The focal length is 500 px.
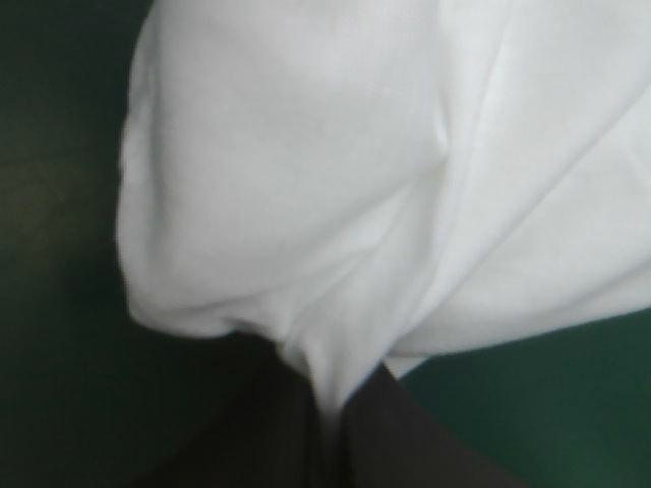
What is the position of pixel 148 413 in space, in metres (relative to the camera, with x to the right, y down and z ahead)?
(-0.040, 0.045, 0.117)

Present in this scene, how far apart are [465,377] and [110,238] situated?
0.089m

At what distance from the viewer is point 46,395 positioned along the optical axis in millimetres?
112

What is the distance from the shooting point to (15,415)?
0.112 metres

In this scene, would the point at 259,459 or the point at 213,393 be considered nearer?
the point at 259,459

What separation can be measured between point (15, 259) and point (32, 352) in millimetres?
22

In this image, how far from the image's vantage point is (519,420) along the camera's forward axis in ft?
0.430

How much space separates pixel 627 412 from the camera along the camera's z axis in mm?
134

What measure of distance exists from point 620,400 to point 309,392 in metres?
0.095

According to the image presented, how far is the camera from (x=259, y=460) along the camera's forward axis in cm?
6.4

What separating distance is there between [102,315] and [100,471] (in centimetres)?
4.1

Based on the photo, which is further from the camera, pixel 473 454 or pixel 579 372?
pixel 579 372

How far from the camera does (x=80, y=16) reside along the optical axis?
0.090m

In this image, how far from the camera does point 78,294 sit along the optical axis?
0.106m

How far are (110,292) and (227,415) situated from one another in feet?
0.149

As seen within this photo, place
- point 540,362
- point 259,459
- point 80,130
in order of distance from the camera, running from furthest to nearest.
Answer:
point 540,362 > point 80,130 > point 259,459

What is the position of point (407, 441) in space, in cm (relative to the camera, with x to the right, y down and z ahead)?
(1.2, 3.0, 6.9)

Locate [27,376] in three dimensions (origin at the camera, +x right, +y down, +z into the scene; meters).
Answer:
(-0.064, 0.034, 0.110)

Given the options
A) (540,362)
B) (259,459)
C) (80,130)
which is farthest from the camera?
(540,362)

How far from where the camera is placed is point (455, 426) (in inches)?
5.07

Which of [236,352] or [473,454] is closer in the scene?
[473,454]

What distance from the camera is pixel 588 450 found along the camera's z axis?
0.137 meters
